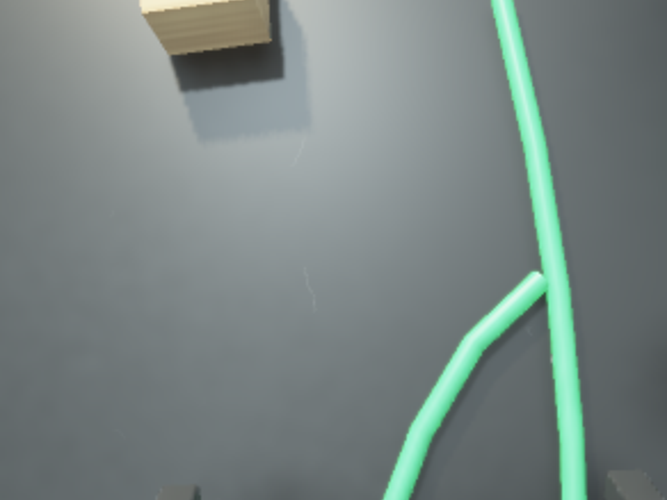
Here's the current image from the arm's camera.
- distance from camera to the point at (181, 425): 0.20 m.
- depth to the point at (272, 5): 0.24 m.
- the point at (494, 418) camera distance: 0.19 m.
- the point at (245, 398) depth (from camera): 0.20 m.
- depth at the point at (119, 265): 0.22 m.
- the point at (323, 213) depth from viewpoint: 0.21 m.
